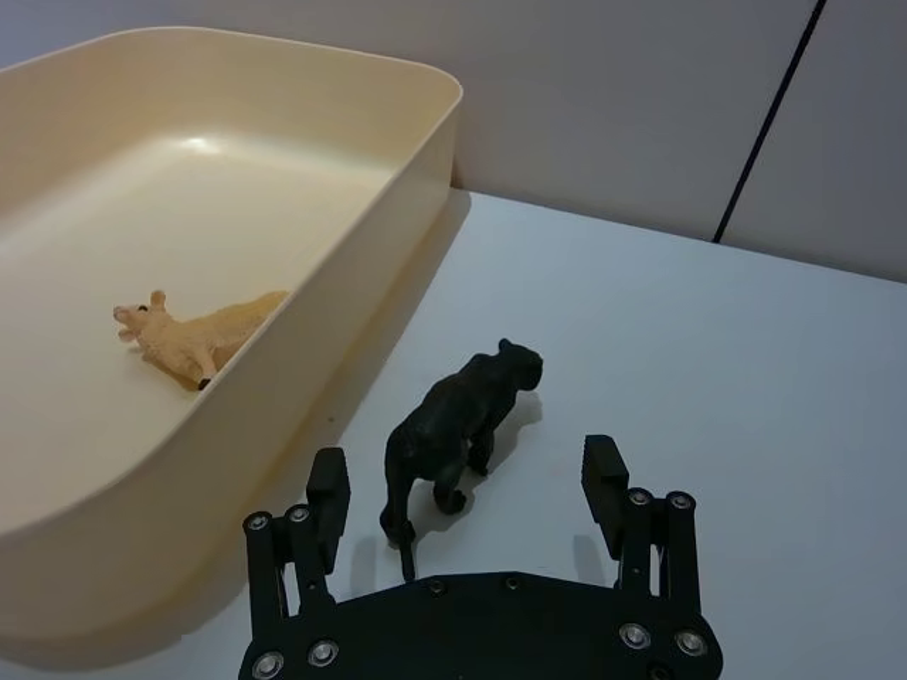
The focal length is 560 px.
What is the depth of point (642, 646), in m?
0.10
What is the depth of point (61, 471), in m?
0.23
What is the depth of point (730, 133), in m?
0.34
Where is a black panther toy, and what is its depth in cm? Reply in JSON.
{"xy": [454, 427], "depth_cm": 19.2}
